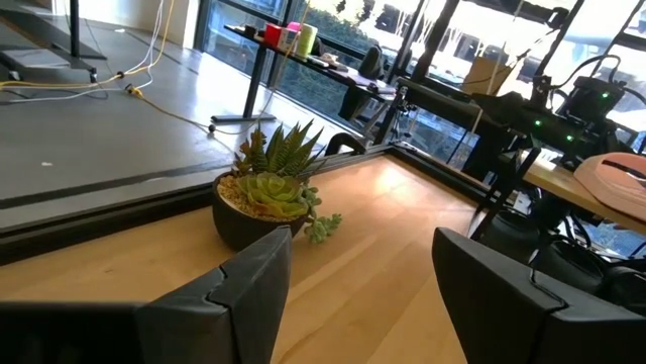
(1) Distance the end effector must still advance to draw even with the small potted plant?
Solution: About 7.2 inches
(2) Lateral shift needed to align the end effector with the small potted plant?
Solution: 2.6 inches left
